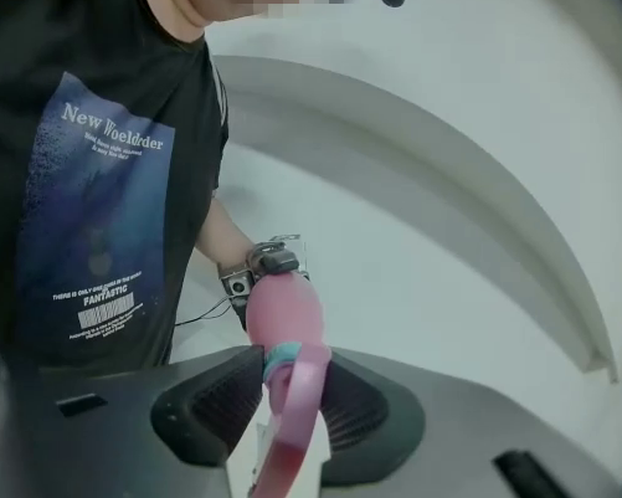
Point (415, 340) — depth? Answer in a sentence.
Answer: Point (415, 340) is at a depth of 458 millimetres.
How much farther away does point (328, 242) sit than point (422, 122)? Answer in a sentence.
Answer: The extra depth of point (328, 242) over point (422, 122) is 177 millimetres.
how far away is point (349, 329) from the camera in this shot
Answer in a sentence.
Answer: The distance between the lens and point (349, 329) is 476 millimetres.
What's the camera depth reading for point (268, 164)? Answer in a sentence.
Answer: In camera coordinates, point (268, 164) has a depth of 446 millimetres.
